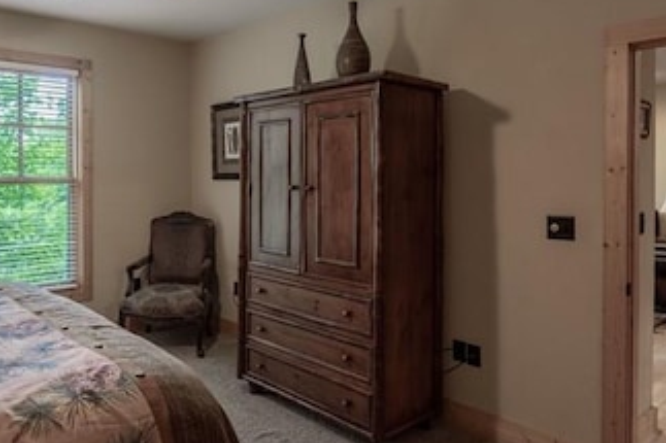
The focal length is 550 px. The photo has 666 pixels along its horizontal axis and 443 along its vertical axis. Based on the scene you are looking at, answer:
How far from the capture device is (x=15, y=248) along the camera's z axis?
3818 millimetres

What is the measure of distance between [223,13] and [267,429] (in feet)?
9.40

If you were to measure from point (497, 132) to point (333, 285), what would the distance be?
3.84 ft

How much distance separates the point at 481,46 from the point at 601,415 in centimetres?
185

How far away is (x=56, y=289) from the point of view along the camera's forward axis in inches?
159

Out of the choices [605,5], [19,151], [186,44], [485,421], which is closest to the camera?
[605,5]

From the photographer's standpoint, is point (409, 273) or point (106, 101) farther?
point (106, 101)

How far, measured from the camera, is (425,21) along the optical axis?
10.8 feet

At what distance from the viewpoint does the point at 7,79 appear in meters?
3.67

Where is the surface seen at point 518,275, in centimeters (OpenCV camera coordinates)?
(89, 25, 308)

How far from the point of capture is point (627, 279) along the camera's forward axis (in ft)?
8.97

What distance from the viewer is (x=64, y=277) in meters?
4.11

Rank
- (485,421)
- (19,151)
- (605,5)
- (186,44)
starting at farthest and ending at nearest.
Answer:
(186,44) > (19,151) > (485,421) > (605,5)

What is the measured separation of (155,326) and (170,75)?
217cm

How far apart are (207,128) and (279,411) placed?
98.4 inches

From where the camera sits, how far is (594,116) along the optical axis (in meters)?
2.78

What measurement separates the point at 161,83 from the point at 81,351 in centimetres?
338

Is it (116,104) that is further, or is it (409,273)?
(116,104)

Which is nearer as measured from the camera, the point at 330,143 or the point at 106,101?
the point at 330,143

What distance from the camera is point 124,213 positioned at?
442 cm

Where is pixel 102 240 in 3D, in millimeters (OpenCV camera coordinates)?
(-1901, 153, 4276)

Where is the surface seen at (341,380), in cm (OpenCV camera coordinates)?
(1, 82, 303)

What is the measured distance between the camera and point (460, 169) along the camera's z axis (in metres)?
3.23
